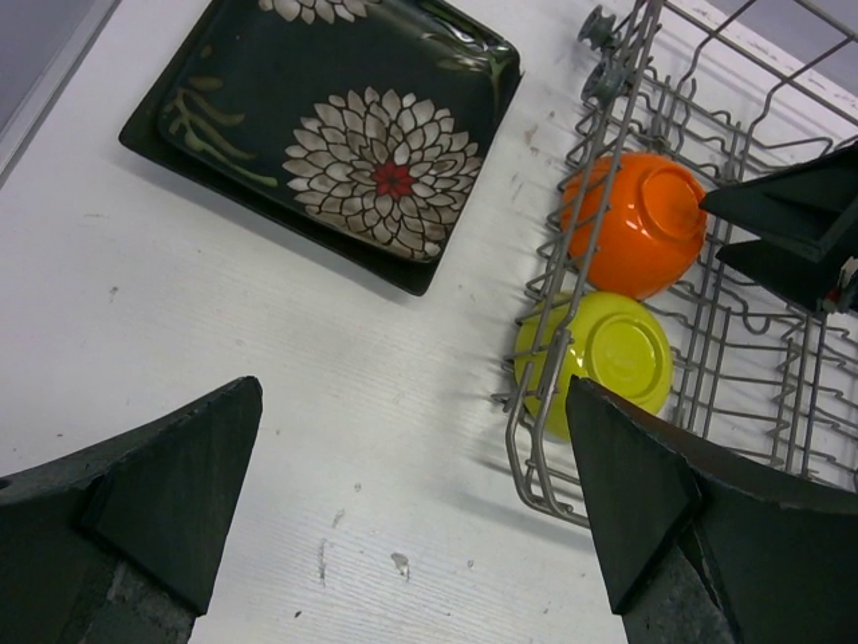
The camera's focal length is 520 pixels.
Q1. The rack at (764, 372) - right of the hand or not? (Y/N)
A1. Y

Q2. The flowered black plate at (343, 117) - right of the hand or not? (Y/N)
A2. N

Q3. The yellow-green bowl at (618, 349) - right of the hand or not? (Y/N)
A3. Y

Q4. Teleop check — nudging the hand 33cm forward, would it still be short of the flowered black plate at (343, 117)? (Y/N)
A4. N

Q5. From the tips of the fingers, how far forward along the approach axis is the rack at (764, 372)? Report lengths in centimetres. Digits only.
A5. 18.4

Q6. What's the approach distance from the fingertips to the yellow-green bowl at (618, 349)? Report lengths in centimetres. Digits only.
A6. 13.2

